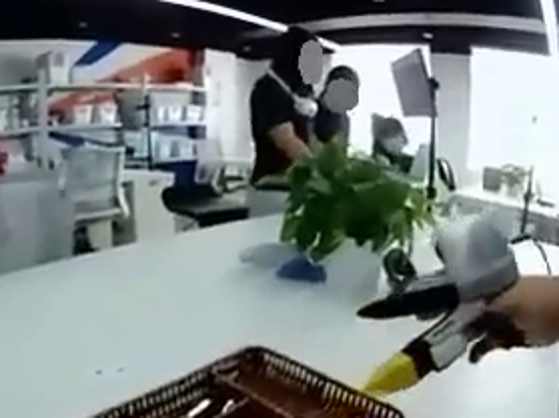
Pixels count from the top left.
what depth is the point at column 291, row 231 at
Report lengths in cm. 94.9 centimeters
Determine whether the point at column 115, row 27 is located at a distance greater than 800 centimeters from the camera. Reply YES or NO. NO
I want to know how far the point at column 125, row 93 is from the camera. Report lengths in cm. 458.3 centimeters
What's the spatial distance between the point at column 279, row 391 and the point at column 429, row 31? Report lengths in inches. 216.8 inches
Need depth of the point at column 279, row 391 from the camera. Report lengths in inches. 20.9 inches
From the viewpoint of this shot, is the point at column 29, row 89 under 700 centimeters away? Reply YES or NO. YES
